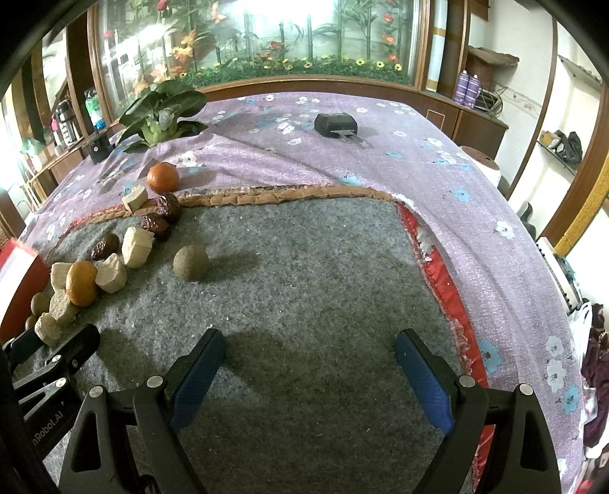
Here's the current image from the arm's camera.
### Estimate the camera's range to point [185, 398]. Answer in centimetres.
Close to 6.4 cm.

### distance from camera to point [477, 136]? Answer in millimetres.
Close to 902 mm.

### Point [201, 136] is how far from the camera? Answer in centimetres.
26.8 cm or so.

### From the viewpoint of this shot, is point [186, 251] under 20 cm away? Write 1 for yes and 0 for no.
1

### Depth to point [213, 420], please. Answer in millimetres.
About 88 mm from the camera.

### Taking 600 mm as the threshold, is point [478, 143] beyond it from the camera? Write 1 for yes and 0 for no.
1

